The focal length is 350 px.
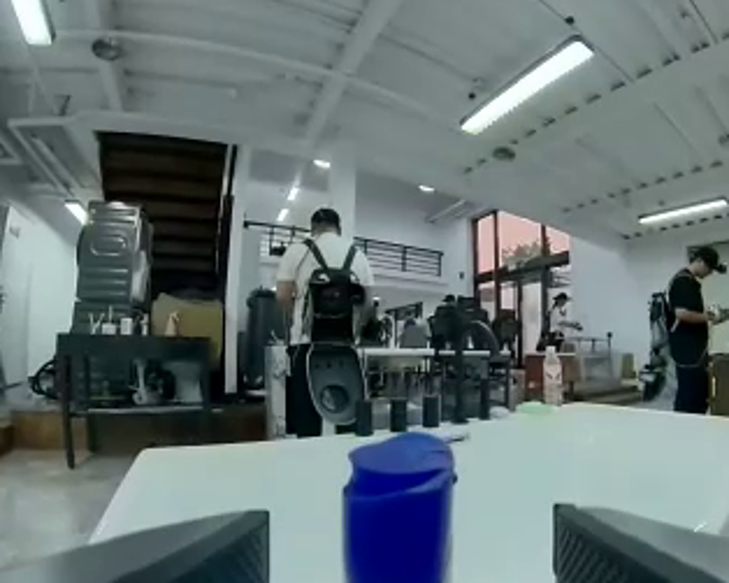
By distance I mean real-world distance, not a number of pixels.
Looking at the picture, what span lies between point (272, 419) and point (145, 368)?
1.004 meters

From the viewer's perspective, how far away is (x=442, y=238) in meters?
6.389

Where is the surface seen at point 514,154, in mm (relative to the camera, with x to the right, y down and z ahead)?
(1280, -1242, 2865)

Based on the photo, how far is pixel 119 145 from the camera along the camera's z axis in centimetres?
305.6

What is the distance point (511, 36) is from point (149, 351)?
3183 millimetres

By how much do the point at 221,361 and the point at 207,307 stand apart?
1.614ft

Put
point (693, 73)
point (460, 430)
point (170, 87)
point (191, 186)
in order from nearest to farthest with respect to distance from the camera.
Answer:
point (460, 430), point (693, 73), point (170, 87), point (191, 186)

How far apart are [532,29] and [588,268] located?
4795mm

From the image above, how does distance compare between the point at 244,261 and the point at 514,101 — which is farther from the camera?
the point at 244,261

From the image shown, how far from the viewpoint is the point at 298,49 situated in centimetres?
238.3

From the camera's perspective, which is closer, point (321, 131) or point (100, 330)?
point (100, 330)

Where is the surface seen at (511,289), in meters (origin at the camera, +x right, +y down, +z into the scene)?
(2.635, -0.086, 5.964)

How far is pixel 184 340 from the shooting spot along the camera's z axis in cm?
223.5

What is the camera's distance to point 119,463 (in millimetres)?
1999

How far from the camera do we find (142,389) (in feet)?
7.516

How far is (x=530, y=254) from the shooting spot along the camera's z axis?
5708mm

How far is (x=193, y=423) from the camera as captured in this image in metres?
2.568

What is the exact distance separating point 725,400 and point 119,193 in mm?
5014

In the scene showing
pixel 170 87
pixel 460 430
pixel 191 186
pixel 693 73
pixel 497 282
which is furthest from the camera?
pixel 497 282

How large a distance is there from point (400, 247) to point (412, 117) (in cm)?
325.1

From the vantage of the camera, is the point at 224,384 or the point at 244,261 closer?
the point at 224,384

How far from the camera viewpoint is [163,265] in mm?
4108

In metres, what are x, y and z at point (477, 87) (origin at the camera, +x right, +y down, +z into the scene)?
(0.863, -1.688, 2.607)
